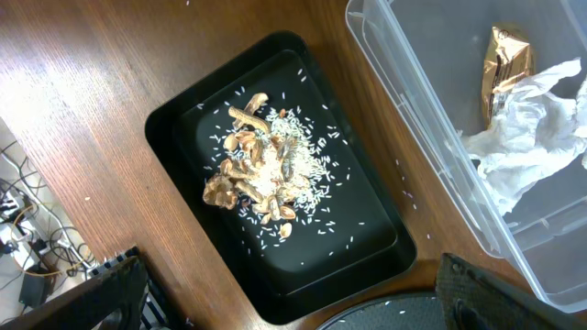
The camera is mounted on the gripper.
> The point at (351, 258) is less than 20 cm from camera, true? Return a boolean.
False
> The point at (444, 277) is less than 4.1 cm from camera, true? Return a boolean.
False
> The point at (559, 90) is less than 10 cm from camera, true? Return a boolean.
False
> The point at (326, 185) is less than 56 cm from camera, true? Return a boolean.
True
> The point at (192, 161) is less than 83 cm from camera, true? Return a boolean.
True
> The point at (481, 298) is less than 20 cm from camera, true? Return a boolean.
True
